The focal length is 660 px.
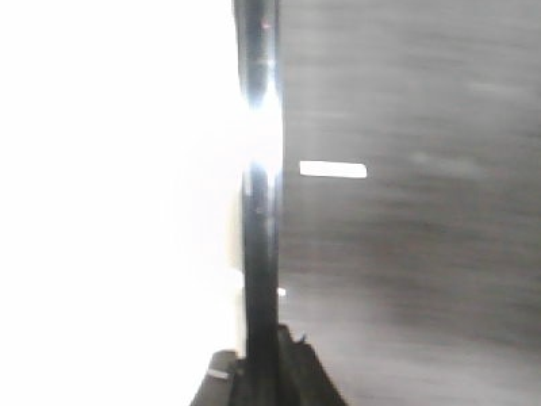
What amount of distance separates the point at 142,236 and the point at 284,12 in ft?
0.224

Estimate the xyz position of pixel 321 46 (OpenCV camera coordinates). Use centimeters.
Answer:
(1.2, -3.8, 16.6)

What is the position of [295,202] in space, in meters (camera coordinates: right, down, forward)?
(0.006, 0.000, 0.173)

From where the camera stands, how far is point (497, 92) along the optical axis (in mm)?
163

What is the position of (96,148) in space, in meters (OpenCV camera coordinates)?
(-0.046, -0.014, 0.175)

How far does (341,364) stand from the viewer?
0.178 m

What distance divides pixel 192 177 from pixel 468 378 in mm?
89

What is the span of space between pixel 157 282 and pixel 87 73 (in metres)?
0.058

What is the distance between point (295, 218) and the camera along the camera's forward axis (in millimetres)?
173

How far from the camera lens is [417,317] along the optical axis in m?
0.174

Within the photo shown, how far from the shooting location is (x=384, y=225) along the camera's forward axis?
0.171m

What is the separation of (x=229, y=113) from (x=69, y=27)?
0.153 ft

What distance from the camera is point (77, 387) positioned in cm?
18.7

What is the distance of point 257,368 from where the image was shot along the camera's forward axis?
4.03 inches

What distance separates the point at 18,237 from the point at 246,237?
9.3 centimetres

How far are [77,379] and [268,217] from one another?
0.328ft

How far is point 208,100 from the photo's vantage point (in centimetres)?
16.9

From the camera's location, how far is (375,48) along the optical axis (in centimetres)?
16.4
